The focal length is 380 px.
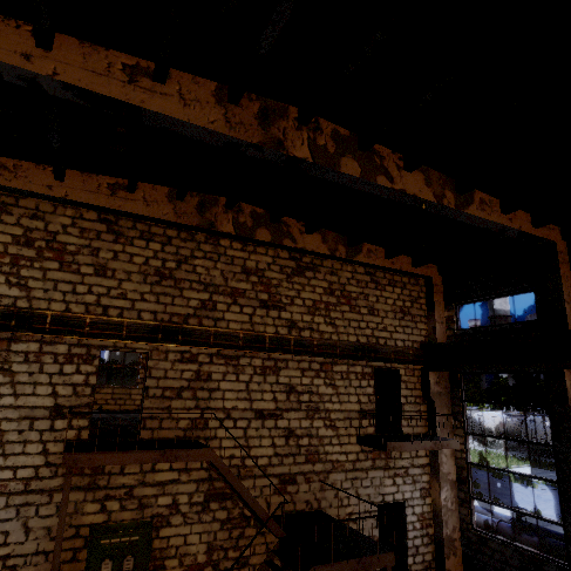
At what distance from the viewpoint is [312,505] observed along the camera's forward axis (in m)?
11.0

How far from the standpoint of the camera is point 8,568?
7.42 meters

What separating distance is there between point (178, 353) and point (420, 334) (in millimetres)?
9210

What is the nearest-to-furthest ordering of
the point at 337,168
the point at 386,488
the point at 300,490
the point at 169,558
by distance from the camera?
1. the point at 337,168
2. the point at 169,558
3. the point at 300,490
4. the point at 386,488

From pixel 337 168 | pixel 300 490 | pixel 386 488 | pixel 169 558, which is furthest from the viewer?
pixel 386 488

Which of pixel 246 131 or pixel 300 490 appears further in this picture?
pixel 300 490

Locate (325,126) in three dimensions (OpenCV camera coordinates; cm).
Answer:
(81, -331, 798)

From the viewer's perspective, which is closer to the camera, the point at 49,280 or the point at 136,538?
the point at 136,538

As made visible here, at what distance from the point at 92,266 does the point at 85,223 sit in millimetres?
1189

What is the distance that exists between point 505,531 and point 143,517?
13810mm

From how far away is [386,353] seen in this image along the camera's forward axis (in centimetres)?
1348

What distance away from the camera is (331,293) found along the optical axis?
42.6ft

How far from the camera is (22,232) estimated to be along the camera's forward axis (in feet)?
29.2

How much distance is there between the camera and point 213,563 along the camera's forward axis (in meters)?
9.36

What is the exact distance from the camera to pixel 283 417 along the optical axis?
11.2m

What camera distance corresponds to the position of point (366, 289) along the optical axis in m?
13.8

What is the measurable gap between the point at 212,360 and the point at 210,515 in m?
4.00

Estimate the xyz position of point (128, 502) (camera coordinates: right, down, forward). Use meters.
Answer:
(-3.82, 5.27, 8.74)

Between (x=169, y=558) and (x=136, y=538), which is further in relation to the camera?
(x=169, y=558)

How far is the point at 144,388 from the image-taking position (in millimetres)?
9544

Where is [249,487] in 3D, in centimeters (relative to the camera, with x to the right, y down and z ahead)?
(-102, 561, 1022)

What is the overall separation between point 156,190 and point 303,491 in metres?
9.69

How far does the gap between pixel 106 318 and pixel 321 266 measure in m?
7.07
